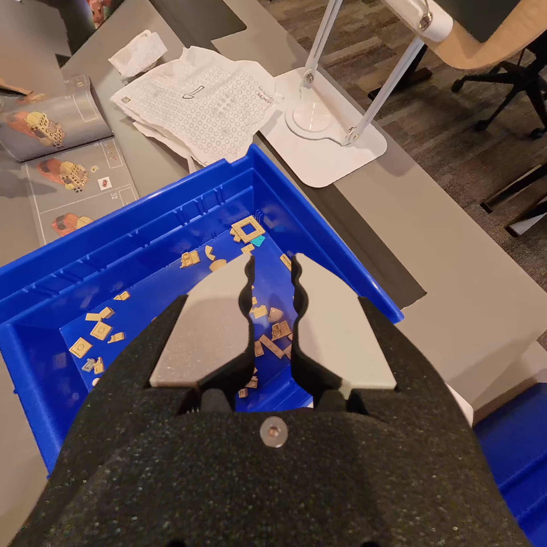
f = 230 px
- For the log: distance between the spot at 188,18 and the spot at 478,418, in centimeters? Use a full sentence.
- distance from the spot at 188,18 to the spot at 478,418 is roughly 82.7 cm
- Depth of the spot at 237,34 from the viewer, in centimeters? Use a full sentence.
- The image puts the spot at 237,34 at a depth of 43.5 cm.
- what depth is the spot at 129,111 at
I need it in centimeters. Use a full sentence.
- The spot at 129,111 sits 34.5 cm from the camera.
